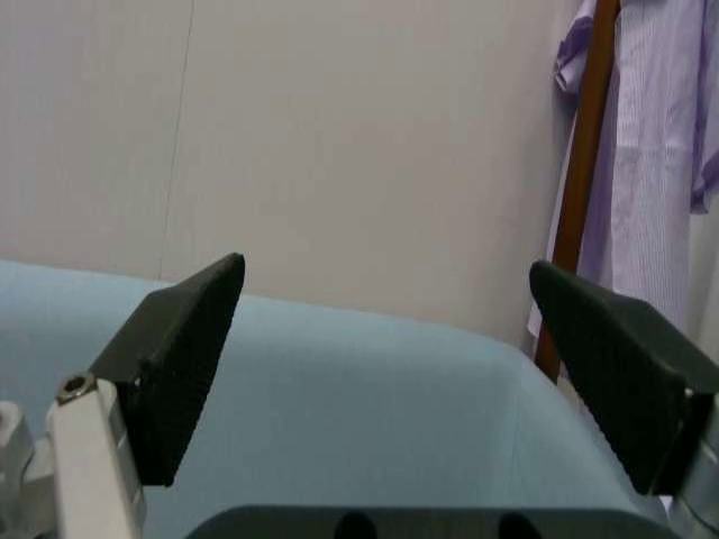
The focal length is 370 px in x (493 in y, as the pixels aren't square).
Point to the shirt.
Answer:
(663, 146)

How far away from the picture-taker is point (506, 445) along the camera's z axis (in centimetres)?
61.6

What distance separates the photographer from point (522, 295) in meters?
0.77

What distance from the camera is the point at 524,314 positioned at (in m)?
0.77

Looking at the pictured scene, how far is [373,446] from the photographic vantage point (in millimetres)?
511

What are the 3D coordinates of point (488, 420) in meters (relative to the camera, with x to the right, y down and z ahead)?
(0.220, 0.188, 0.609)

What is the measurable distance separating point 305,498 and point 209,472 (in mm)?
124

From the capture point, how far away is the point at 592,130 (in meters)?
0.67

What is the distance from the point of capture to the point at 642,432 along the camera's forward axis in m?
0.08

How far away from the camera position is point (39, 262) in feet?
1.34

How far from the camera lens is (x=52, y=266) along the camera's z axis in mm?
405

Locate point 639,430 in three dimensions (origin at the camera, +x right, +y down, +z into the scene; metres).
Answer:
(0.067, 0.028, 0.085)
